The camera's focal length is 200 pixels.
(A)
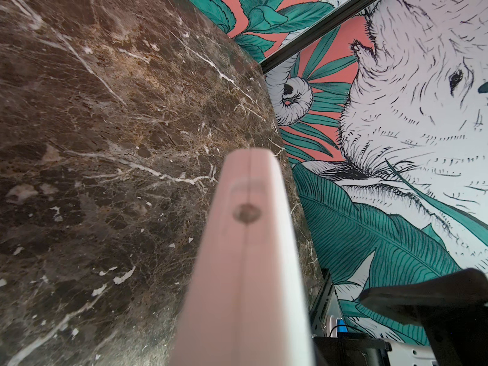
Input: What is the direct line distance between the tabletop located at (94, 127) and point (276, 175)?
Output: 22.6 cm.
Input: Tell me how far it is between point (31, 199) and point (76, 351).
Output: 11.5 cm.
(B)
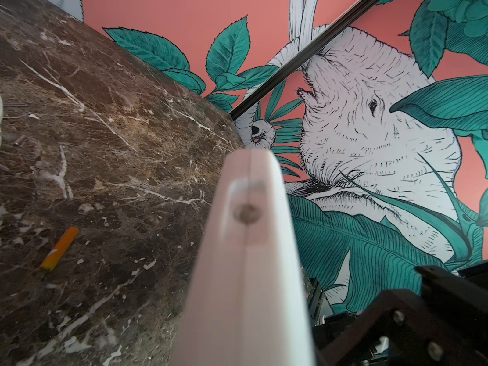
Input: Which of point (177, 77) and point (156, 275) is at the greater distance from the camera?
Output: Point (177, 77).
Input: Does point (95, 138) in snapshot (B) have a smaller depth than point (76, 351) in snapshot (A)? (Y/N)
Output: N.
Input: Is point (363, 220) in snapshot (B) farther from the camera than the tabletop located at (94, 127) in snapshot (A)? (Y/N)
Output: Y.
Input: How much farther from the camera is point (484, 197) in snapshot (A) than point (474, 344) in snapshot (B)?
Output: 38.7 cm.
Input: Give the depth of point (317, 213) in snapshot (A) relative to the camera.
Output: 71.2 cm.
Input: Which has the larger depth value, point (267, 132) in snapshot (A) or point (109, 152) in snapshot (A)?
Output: Point (267, 132) in snapshot (A).
